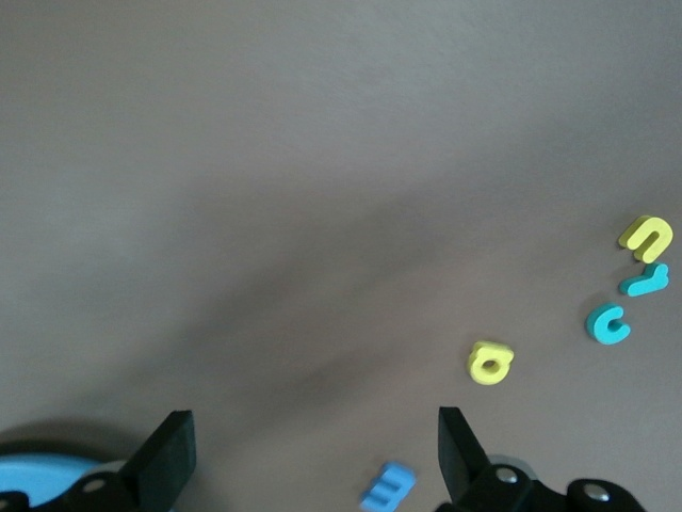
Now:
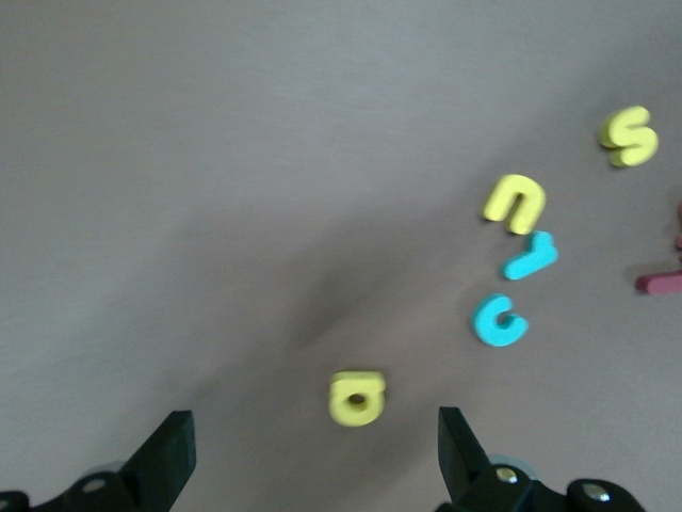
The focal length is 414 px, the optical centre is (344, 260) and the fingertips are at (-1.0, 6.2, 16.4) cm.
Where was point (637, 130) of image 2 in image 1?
out of view
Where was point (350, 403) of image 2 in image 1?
[483, 366]
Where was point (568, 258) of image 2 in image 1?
[675, 287]
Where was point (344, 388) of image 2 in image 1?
[483, 354]
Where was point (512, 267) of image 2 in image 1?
[630, 286]
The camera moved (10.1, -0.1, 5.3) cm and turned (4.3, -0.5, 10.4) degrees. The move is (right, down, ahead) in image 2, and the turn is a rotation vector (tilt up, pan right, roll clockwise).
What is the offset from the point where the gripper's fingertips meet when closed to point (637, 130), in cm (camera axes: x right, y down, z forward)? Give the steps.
In image 1: out of view, so can't triangulate
Depth by eye ~ 18.8 cm
Right of the camera ~ 13.5 cm
Down from the camera ~ -6.0 cm
From the fingertips = (right, down, depth) - fingertips = (13.5, -6.0, 18.8) - (-1.0, 6.2, 16.4) = (14.5, -12.2, 2.4) cm
Would closing now pinch that exact spot? no
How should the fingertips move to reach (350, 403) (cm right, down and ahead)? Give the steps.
In image 1: (483, 366)
Lens distortion: small
Without the rotation = (483, 366) rotated by (-4.3, 0.5, -10.4) degrees = (510, 372)
Disparity in x = 510 - 350 = 160 px
Pixels from centre = 510 - 344 = 166 px
Depth = (focal length * move right - pixels from centre * move ahead) / disparity = (414 * 10.1 - 166 * 5.3) / 160 = (4181.4 - 879.8) / 160 = 3301.6 / 160 = 20.6 cm
Right of the camera = (x - centre x) * depth / focal length = (350 - 344) * 20.6 / 414 = 0.3 cm
Down from the camera = (y - centre y) * depth / focal length = (403 - 260) * 20.6 / 414 = 7.1 cm
From the fingertips = (right, down, depth) - fingertips = (0.3, 7.1, 20.6) - (-1.0, 6.2, 16.4) = (1.3, 0.9, 4.2) cm
Would closing now pinch that exact spot? no
